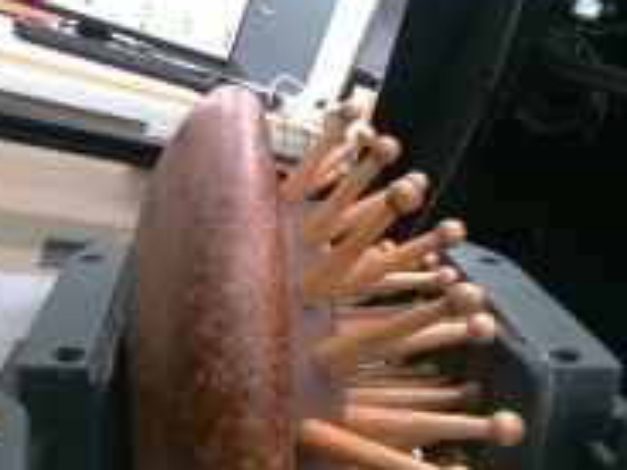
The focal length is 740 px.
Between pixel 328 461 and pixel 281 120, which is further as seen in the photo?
pixel 281 120

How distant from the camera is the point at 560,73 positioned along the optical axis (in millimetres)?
1373

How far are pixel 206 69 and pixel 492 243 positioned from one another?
754 mm

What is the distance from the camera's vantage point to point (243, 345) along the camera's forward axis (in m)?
0.07

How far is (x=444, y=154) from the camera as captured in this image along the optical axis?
1389 millimetres

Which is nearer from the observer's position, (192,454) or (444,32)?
(192,454)

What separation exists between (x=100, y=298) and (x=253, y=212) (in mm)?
24

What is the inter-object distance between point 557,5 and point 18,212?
1.03 metres

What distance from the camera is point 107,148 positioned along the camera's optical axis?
1010 mm

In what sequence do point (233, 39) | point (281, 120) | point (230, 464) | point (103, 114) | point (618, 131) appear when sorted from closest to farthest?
1. point (230, 464)
2. point (103, 114)
3. point (618, 131)
4. point (281, 120)
5. point (233, 39)

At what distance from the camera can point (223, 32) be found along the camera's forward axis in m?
1.74

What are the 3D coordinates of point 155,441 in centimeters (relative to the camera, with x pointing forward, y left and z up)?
(7.3, 1.6, -2.1)

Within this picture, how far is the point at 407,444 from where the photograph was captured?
0.09m

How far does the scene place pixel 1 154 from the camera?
49.03 inches

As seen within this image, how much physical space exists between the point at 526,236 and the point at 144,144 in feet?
2.58

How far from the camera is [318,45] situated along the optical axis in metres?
5.28

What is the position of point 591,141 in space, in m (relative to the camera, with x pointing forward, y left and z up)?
(1.405, -0.487, 0.166)

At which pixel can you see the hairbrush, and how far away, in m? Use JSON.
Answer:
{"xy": [219, 410], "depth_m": 0.070}
